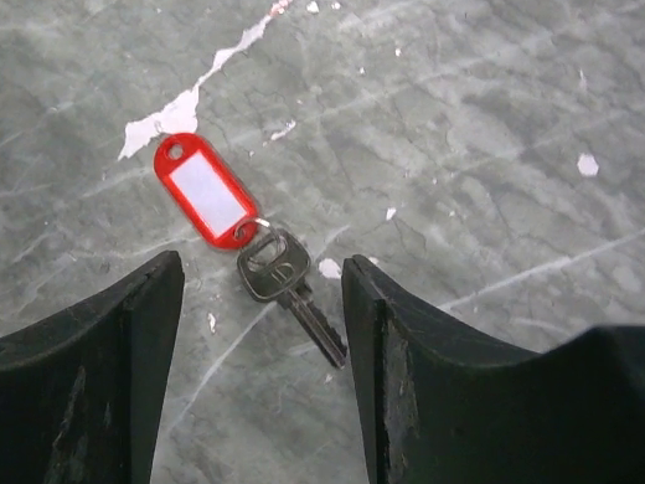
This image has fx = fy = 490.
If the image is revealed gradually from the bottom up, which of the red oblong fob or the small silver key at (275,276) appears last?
The red oblong fob
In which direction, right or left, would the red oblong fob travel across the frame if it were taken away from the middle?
Left
